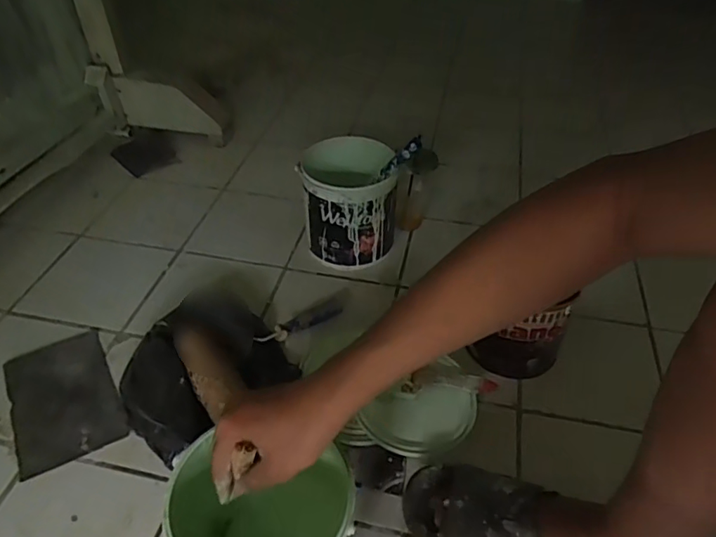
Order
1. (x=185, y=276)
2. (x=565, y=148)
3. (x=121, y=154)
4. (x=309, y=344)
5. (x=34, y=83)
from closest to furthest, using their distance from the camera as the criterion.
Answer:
1. (x=309, y=344)
2. (x=185, y=276)
3. (x=34, y=83)
4. (x=121, y=154)
5. (x=565, y=148)

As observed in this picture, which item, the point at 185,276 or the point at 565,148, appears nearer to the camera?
the point at 185,276

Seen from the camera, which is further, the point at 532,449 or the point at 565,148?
the point at 565,148

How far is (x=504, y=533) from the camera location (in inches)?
23.00

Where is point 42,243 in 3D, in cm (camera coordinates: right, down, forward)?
(-61.3, -4.9, 106.1)

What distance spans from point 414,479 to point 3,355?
2.223 ft

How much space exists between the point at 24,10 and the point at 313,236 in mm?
726

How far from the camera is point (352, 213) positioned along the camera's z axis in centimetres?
92.4

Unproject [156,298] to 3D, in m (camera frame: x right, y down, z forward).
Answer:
(-0.354, 0.052, 0.957)

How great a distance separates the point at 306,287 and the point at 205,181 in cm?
43.7

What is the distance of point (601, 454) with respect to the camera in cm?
76.1

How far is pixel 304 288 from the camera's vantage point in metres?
0.976

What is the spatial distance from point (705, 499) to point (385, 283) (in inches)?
25.73

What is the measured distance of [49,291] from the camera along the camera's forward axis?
38.09 inches

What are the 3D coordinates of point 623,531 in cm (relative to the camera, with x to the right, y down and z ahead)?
(25.2, 24.9, 51.9)

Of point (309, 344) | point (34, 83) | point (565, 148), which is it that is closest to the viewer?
point (309, 344)

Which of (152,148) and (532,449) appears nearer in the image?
(532,449)

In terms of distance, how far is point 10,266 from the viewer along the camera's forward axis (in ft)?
3.328

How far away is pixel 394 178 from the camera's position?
3.020 ft

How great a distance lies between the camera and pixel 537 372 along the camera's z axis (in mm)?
837

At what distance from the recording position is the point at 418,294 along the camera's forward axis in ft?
1.359

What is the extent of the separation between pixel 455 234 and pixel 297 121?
644mm

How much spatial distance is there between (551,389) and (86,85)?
118.1 centimetres
